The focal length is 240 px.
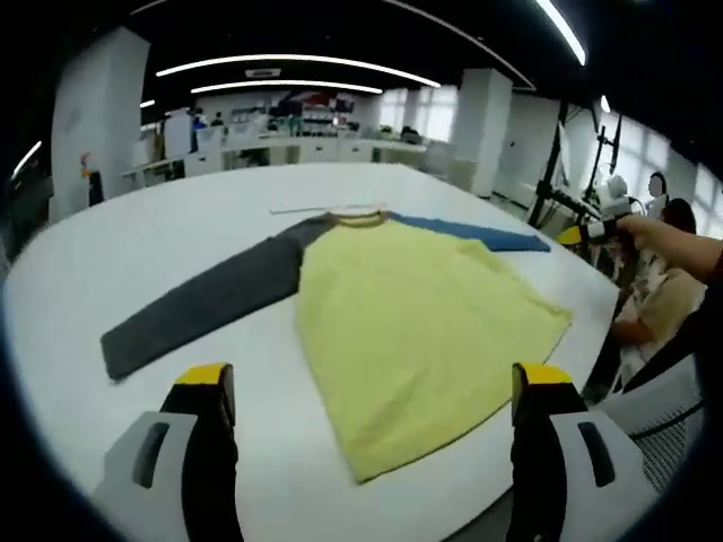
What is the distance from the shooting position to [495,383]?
193 millimetres

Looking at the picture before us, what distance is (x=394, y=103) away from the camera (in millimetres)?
5655

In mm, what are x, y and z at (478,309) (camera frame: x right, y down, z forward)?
(138, 58, 285)

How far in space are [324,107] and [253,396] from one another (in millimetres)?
7088

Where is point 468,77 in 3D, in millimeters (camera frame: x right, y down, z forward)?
(1913, -3698, 3352)

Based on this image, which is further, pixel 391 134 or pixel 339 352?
pixel 391 134

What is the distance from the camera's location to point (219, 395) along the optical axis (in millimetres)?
65

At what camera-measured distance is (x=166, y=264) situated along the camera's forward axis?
27.9cm

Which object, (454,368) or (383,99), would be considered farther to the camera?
(383,99)

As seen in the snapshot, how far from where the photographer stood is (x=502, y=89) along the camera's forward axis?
3.138 metres

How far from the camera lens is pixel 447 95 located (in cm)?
442.7

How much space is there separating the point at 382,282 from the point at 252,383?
0.649 ft

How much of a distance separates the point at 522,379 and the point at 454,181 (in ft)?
15.632

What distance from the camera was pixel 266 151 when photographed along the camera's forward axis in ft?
13.983

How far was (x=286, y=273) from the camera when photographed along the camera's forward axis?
0.305 meters

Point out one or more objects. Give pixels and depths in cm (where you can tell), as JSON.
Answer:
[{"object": "blue sleeve", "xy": [473, 233], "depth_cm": 50.5}, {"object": "grey sleeve", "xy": [209, 299], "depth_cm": 24.0}, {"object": "white table", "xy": [136, 226]}, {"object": "thin pale strip", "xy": [311, 208], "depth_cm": 51.3}]

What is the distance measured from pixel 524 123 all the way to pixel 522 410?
219.60 inches

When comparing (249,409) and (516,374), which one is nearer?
(516,374)
